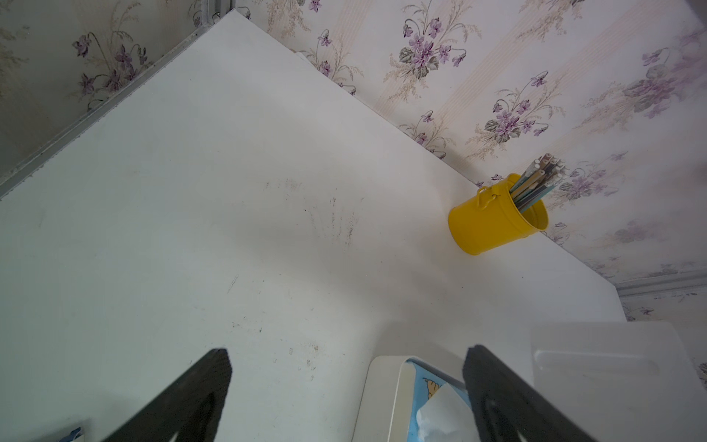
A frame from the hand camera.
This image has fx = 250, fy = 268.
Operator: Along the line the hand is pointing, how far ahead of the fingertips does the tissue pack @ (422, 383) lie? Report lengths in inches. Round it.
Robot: 3 inches
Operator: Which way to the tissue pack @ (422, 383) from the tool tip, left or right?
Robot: right
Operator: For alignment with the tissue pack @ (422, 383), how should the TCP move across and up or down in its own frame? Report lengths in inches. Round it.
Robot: right: 3 inches; down: 6 inches
